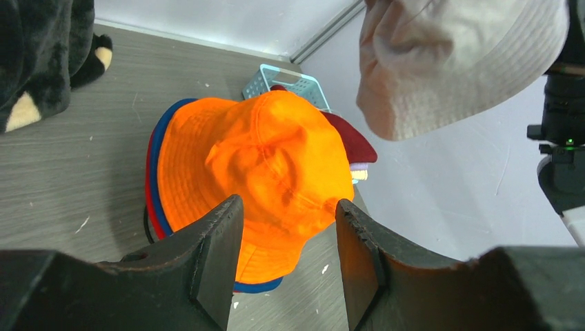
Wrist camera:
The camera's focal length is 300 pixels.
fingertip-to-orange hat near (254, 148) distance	5.5 in.
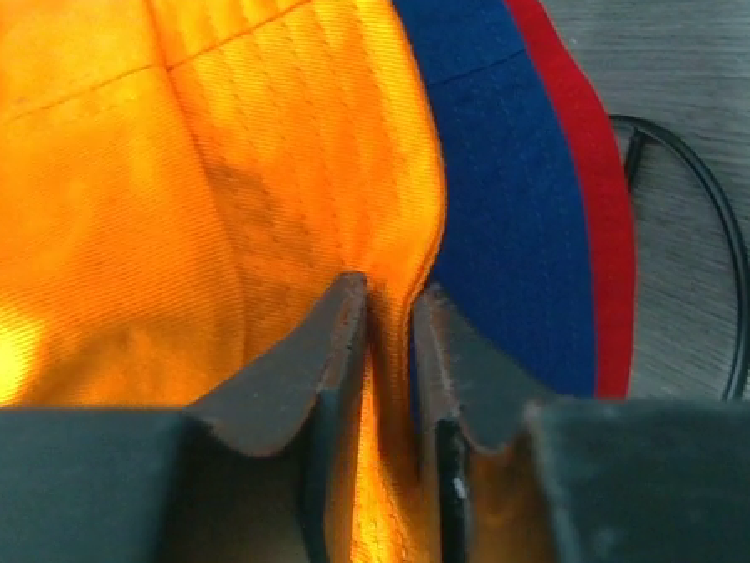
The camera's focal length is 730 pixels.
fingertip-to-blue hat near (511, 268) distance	1.0 in.
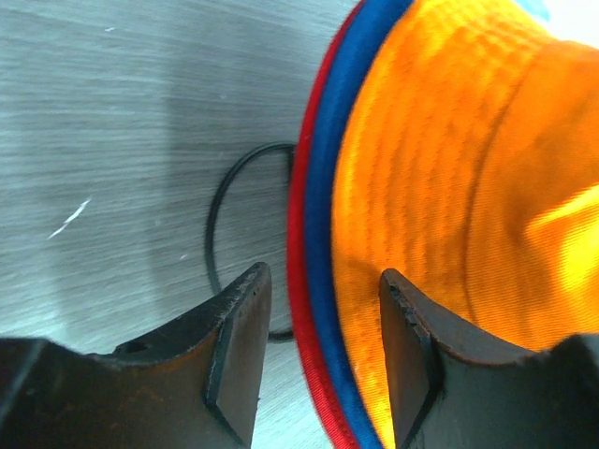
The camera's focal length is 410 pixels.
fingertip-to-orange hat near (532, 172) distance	3.1 in.
